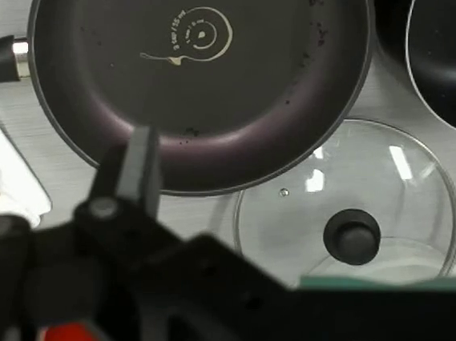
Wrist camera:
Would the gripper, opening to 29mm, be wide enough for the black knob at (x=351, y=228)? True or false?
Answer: false
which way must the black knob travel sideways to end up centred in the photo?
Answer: left
